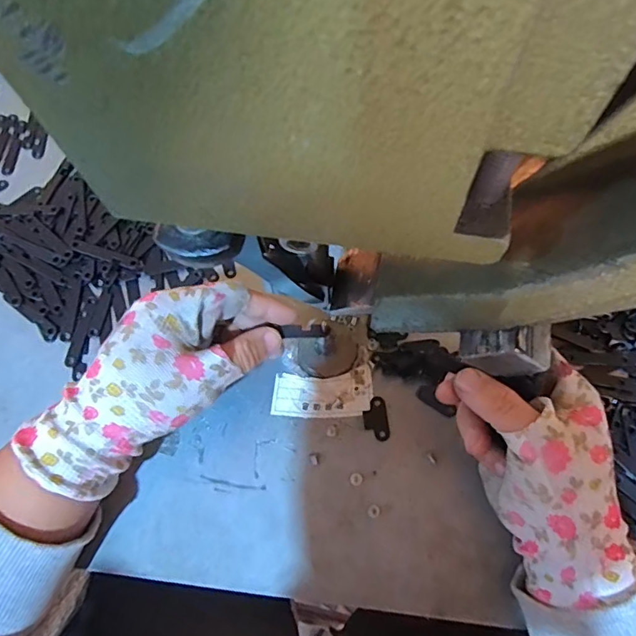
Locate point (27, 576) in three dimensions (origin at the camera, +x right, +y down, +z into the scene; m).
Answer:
(-0.143, 0.129, 0.260)

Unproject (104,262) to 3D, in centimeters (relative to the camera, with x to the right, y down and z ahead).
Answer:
(-15.4, -4.0, 37.4)

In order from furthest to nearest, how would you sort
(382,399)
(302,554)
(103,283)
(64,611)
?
(64,611) > (103,283) > (382,399) > (302,554)

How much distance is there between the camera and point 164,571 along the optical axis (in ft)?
1.008

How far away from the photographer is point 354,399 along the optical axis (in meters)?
0.335

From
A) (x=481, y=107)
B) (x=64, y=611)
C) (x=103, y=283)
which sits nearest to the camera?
(x=481, y=107)

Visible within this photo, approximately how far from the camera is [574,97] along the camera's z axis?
69 millimetres

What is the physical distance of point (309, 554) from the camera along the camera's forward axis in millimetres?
303

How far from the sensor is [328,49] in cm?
6.6

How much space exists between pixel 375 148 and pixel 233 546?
0.945 ft

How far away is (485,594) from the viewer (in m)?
0.290

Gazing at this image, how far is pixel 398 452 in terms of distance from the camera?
12.72 inches

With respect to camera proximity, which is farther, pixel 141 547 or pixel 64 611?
pixel 64 611

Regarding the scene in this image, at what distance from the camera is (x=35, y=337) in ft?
1.181

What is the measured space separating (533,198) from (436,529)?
0.807 ft

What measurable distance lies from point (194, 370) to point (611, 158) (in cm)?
21.9

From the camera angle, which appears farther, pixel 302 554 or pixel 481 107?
pixel 302 554

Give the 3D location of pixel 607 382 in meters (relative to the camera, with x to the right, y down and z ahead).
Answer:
(0.201, 0.045, 0.324)

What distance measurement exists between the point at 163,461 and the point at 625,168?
30.7 centimetres

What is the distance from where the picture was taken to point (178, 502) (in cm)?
32.0

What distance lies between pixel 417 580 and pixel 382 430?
91 mm

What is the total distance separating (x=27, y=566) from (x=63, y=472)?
0.048 meters

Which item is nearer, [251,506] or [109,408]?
[109,408]
